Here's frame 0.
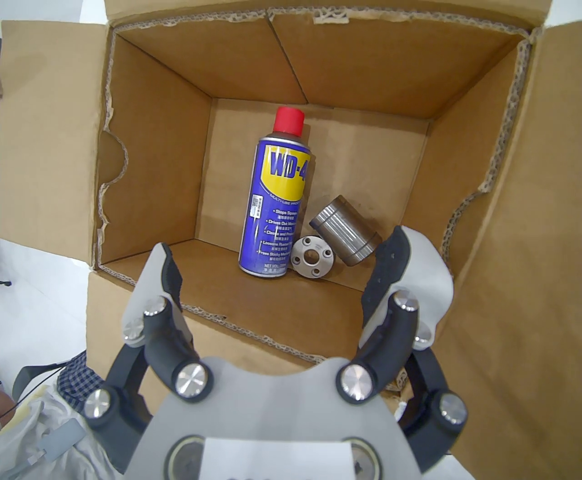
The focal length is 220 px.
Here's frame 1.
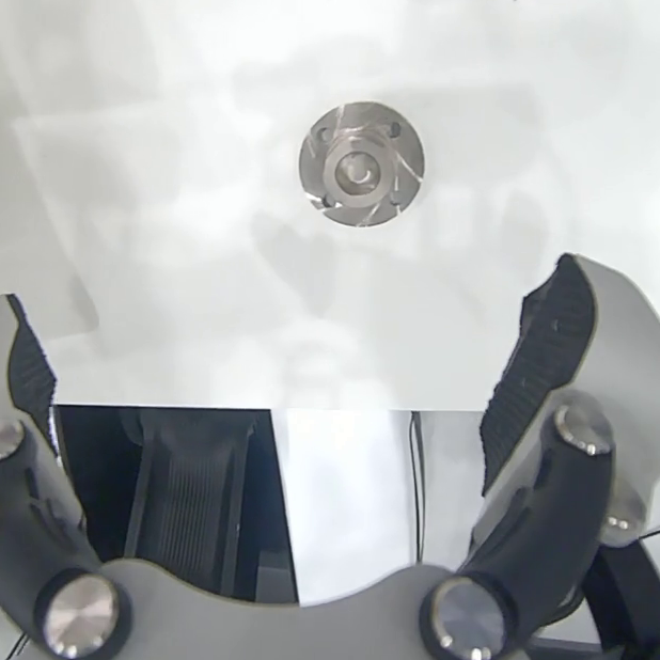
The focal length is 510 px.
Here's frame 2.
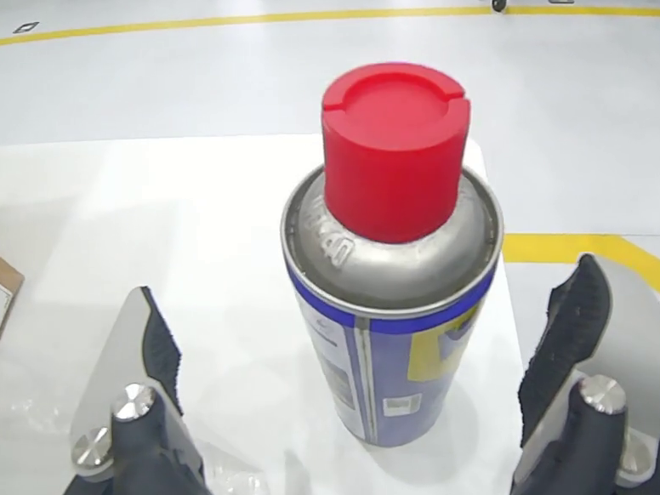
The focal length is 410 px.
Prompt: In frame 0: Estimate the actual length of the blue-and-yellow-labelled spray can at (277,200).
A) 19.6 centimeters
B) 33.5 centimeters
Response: A) 19.6 centimeters

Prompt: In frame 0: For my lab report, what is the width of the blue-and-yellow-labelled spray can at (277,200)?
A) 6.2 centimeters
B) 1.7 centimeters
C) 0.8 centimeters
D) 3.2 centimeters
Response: A) 6.2 centimeters

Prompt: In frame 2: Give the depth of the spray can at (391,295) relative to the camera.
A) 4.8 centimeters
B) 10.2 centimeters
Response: B) 10.2 centimeters

